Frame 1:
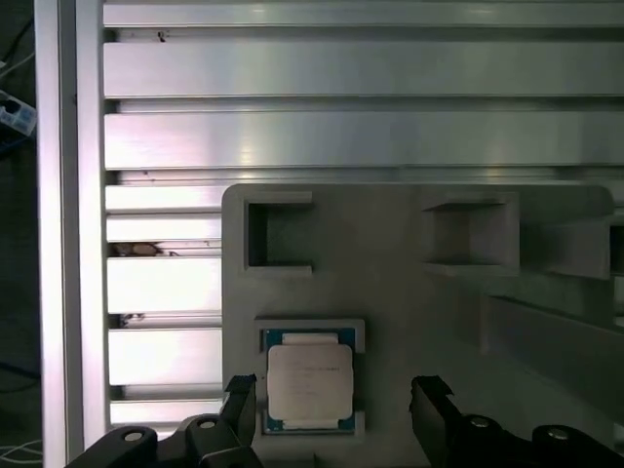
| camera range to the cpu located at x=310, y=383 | 0.193 metres |
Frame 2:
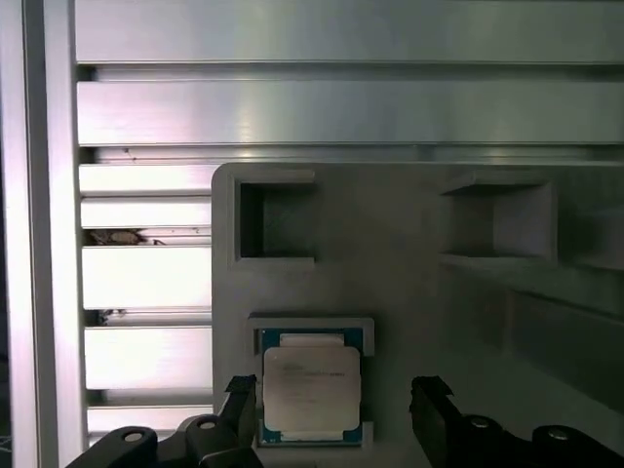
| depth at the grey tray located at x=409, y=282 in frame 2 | 0.185 metres |
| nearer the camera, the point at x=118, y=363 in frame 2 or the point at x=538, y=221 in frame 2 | the point at x=538, y=221 in frame 2 |
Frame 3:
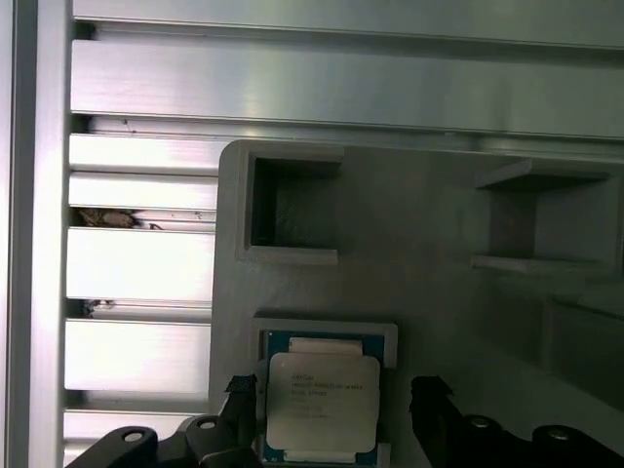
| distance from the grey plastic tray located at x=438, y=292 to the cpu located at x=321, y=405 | 0.066 metres |
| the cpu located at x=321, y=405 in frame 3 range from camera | 0.147 metres |
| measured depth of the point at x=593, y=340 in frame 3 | 0.140 metres |
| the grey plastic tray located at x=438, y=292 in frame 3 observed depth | 0.163 metres |
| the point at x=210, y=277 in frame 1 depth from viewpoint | 0.213 metres |
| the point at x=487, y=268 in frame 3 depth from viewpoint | 0.163 metres |
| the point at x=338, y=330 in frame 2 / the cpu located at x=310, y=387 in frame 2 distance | 0.028 metres |
